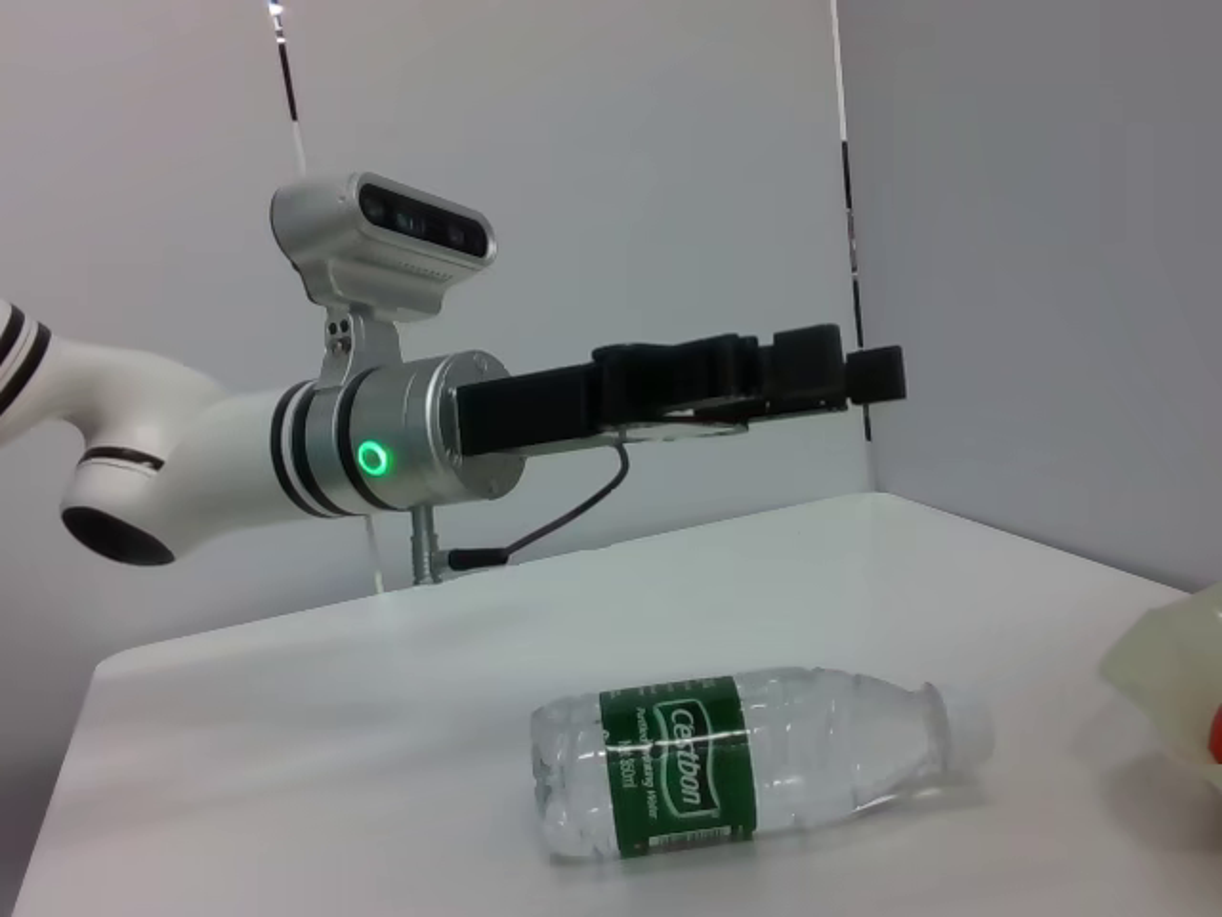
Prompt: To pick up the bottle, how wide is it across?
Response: 0.059 meters

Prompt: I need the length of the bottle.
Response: 0.175 meters

